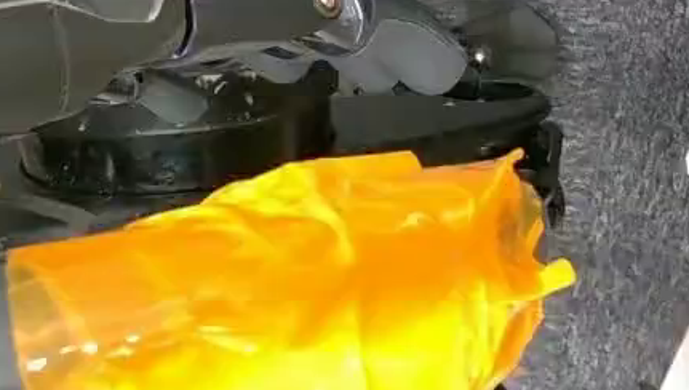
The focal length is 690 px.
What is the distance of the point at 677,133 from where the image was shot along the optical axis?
32.6cm

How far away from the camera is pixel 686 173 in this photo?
1.081ft

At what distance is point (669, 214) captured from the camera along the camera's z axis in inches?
13.33

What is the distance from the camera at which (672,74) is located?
320 millimetres

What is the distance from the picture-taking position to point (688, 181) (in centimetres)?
33.1

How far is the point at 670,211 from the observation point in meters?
0.338

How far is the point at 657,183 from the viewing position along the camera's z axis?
336mm
